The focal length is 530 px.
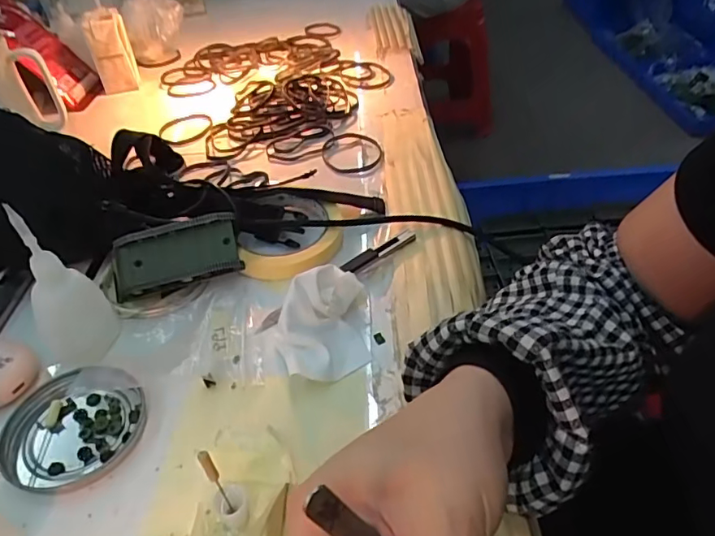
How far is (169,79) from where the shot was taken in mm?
707

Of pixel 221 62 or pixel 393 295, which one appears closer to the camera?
pixel 393 295

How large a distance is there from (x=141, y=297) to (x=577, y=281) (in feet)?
0.978

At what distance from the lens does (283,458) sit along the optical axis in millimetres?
256

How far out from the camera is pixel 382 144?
1.770 feet

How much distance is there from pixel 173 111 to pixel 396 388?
519 mm

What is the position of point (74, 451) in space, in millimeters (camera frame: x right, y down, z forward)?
(-161, 105, 302)

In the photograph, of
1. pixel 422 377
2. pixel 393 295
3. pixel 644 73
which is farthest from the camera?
pixel 644 73

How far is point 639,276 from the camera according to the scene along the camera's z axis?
0.336 meters

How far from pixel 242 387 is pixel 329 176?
24.1 cm

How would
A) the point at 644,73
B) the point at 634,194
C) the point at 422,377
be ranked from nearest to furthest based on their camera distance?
the point at 422,377 → the point at 634,194 → the point at 644,73

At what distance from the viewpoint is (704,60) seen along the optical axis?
7.453 feet

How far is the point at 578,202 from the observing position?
892 millimetres

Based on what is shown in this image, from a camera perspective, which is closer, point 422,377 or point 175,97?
point 422,377

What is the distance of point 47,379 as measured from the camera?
1.090 ft

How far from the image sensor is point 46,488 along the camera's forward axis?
11.33 inches

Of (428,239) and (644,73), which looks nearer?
(428,239)

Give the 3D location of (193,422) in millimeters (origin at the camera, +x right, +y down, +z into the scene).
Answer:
(-96, 91, 311)

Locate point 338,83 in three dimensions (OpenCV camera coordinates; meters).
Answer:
(-0.023, -0.226, 0.650)

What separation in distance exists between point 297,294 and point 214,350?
63mm

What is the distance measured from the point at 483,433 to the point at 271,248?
10.81 inches

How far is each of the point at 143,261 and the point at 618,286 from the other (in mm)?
323

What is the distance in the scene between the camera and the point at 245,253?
0.401 meters
